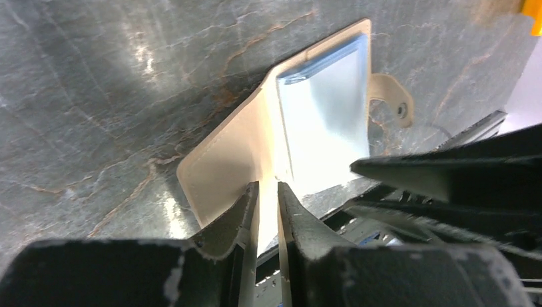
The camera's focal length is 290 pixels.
How far into the scene is the spot at column 248, row 118, counting from the camera (cm)? Round it. Answer in a sentence.
The z-distance from the camera to the spot at column 248, row 118 is 15 centimetres.
How far are the spot at column 180, row 133 and the spot at column 416, row 192 from each other (cm)? Round it. Answer in a sentence.
The Euclidean distance from the spot at column 180, row 133 to the spot at column 416, row 192 measures 14 centimetres.
depth from camera for the spot at column 172, row 22
I need it in cm. Round it. Answer in a sentence.
Looking through the camera, the spot at column 172, row 22 is about 11 centimetres away.
depth of the spot at column 312, row 250
I need it in cm. Round it. Answer in a sentence.
In camera coordinates, the spot at column 312, row 250 has a depth of 7 centimetres.
Looking at this photo, what's the depth of the spot at column 416, row 192 (cm)? Round it. Answer in a sentence.
The depth of the spot at column 416, row 192 is 18 centimetres.
Under 19 centimetres from the camera, the spot at column 180, row 133? Yes or no?
yes
